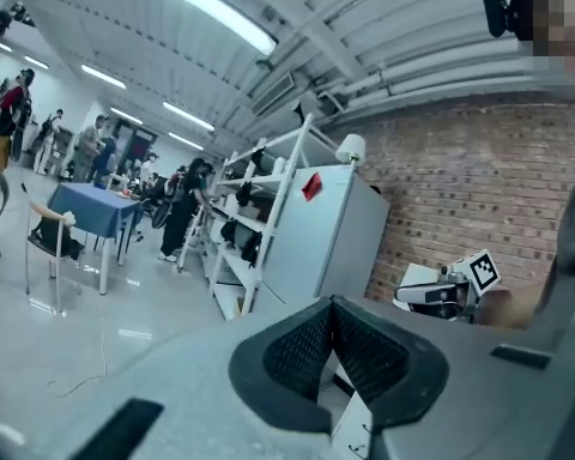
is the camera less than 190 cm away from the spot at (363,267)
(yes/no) yes
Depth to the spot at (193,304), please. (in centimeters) 181.5 cm or so.
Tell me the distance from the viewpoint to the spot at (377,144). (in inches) 56.5 in, roughly.
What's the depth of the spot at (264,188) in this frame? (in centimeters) The camera is 211.6 cm from the spot at (264,188).
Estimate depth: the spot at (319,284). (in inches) It's roughly 35.4 in from the lens.
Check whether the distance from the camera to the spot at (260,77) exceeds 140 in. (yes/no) no
